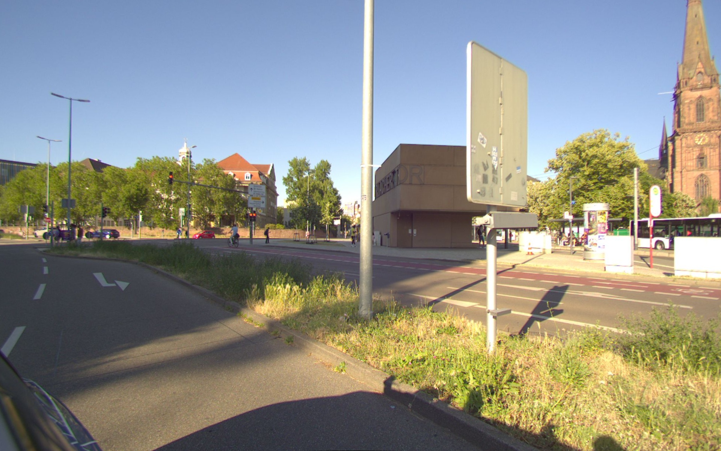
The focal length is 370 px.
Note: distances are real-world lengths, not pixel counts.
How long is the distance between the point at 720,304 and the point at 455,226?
2393cm

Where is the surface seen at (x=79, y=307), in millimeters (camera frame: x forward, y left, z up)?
(7346, 5391, -1587)

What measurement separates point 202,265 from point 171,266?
163cm

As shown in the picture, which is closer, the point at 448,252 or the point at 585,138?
the point at 448,252

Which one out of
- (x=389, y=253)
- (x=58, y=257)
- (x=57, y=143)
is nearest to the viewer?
(x=58, y=257)

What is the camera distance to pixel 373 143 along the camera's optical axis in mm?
5881

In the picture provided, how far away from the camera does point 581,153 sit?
6681 cm

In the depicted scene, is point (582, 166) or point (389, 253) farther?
point (582, 166)

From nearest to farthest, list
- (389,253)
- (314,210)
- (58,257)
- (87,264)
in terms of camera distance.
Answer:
(87,264), (58,257), (389,253), (314,210)

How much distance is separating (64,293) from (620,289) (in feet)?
45.3

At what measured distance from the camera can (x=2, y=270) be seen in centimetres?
1434

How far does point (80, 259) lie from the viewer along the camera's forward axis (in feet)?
62.8

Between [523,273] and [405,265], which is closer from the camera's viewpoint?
[523,273]

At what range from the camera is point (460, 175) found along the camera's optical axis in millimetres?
27518

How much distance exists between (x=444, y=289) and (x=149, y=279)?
884 centimetres

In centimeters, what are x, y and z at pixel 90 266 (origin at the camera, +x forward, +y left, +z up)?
(1564, 1105, -170)

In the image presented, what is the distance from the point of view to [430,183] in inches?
1074

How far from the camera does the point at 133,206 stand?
73923mm

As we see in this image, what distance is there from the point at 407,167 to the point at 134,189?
66.1 meters

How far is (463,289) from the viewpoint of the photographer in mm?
10033

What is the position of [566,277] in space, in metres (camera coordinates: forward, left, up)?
(12.24, -6.89, -1.69)

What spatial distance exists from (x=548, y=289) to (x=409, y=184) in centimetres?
1814

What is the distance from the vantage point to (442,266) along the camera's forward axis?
53.6 ft
